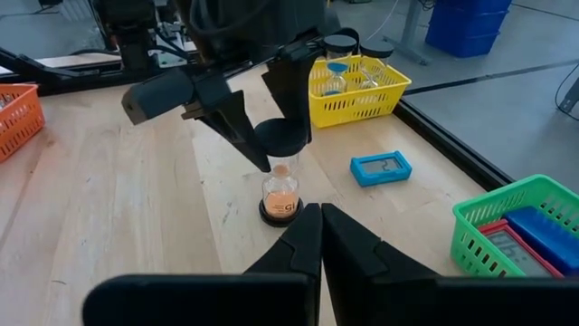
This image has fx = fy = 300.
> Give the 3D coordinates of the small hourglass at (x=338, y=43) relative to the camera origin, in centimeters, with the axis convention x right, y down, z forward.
(6.4, -16.2, 40.0)
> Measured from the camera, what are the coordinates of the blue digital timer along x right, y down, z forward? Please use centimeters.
(10.9, 0.5, 34.3)
